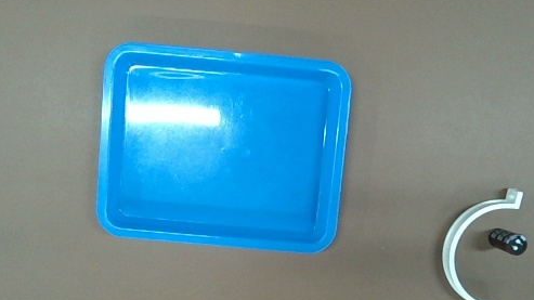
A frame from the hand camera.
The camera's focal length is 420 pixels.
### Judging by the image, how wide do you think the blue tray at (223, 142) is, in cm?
approximately 33.4cm

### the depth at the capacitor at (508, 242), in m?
approximately 0.571m

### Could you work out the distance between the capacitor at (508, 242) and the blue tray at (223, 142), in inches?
approximately 16.4in

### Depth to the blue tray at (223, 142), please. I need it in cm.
approximately 59.7cm

